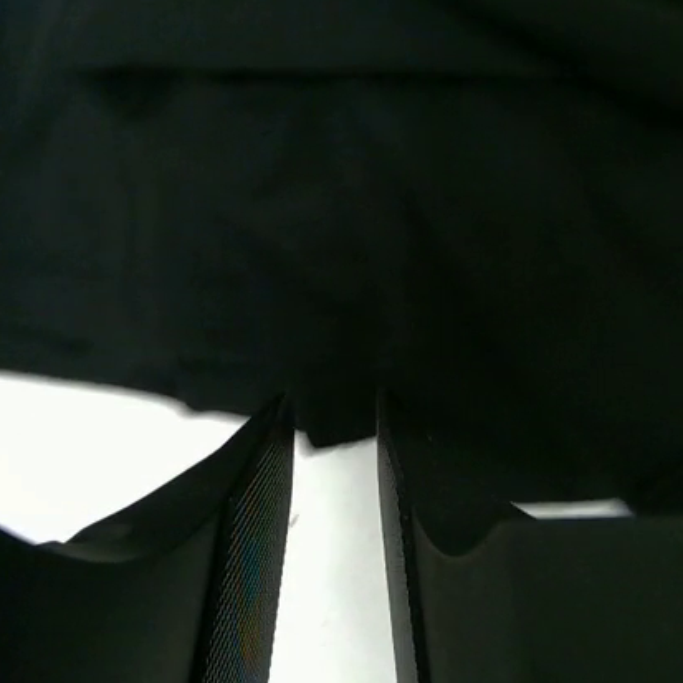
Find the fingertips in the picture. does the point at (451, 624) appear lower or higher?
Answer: Lower.
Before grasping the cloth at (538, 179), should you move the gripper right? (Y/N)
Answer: Y.
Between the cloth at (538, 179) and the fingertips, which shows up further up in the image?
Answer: The cloth at (538, 179).
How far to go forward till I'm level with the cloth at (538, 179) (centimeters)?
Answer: About 3.7 centimeters.
